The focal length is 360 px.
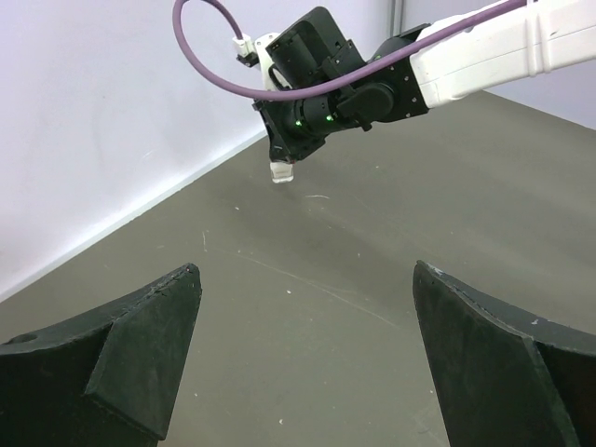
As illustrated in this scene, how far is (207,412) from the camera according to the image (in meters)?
0.412

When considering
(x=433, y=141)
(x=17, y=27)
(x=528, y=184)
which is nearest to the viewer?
(x=17, y=27)

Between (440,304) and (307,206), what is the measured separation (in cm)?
48.2

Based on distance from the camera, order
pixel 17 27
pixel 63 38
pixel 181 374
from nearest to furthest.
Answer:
pixel 181 374 < pixel 17 27 < pixel 63 38

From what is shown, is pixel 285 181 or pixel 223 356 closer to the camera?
pixel 223 356

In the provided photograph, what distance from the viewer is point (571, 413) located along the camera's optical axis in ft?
0.195

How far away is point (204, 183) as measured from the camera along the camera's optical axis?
26.02 inches

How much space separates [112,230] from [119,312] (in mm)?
592

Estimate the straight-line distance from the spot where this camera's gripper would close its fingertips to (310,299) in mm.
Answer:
348

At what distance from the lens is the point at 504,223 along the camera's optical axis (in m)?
0.528

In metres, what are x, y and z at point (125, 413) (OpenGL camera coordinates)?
(-0.044, -0.047, -0.090)

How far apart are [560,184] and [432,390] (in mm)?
392

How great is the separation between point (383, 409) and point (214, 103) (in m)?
0.549

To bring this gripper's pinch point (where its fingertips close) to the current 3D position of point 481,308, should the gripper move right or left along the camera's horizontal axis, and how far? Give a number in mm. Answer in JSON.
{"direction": "right", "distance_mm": 47}

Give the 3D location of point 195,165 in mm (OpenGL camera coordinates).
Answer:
(-203, 111, -686)

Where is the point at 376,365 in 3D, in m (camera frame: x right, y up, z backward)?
(0.086, -0.165, -0.423)

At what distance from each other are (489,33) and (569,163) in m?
0.434

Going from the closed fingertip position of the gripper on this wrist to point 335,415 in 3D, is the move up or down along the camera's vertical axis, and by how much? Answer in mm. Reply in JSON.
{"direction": "down", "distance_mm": 190}

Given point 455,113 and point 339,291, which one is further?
point 455,113

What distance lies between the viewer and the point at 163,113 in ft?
1.951

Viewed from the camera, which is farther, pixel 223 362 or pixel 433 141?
pixel 433 141

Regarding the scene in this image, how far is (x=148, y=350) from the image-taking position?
0.336 ft

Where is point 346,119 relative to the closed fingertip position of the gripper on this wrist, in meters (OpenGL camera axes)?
(0.044, 0.126, -0.223)

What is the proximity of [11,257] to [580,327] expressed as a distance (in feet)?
2.574

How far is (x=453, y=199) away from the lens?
1.862ft

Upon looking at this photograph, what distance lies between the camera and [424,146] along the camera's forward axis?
2.149 feet

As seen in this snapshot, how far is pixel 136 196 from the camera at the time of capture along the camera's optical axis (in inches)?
25.24
